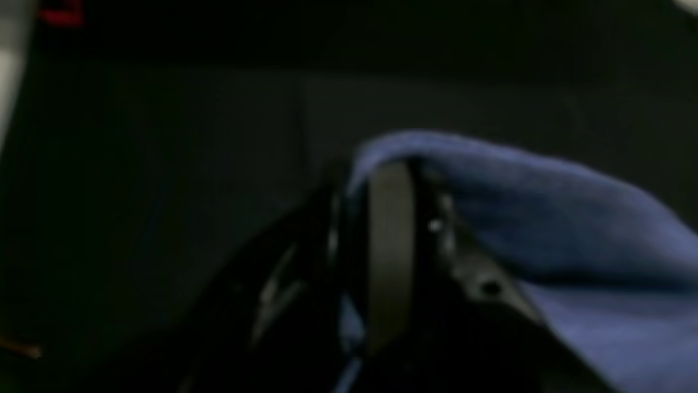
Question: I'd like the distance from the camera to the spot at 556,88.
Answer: Approx. 54.8 centimeters

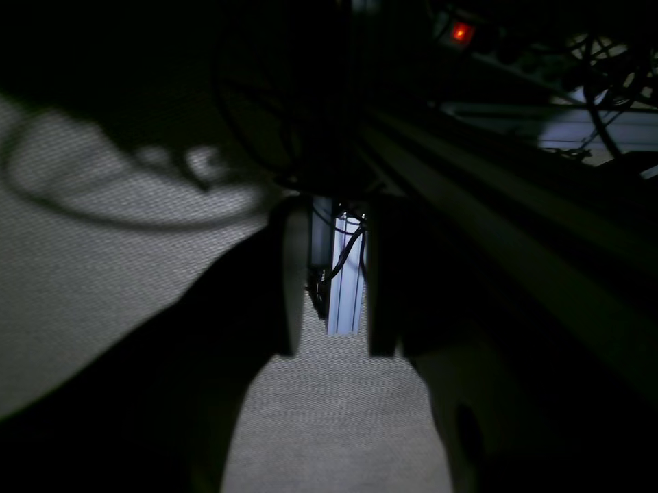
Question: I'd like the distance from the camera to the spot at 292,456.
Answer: Approx. 86.0 centimeters

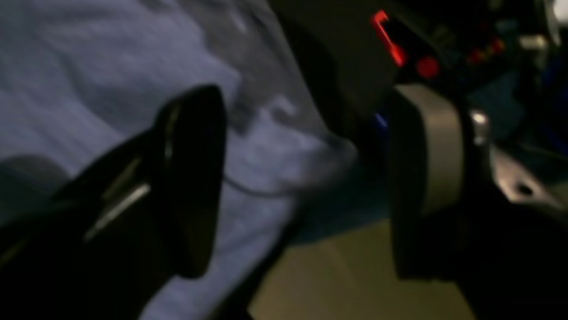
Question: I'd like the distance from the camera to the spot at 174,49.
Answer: Approx. 21.2 centimeters

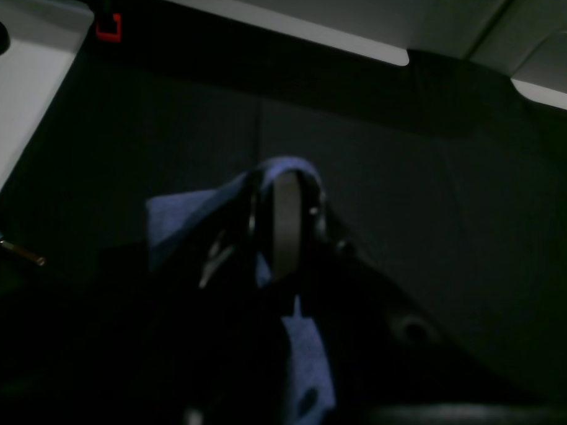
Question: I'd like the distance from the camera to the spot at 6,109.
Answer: Approx. 33.8 centimeters

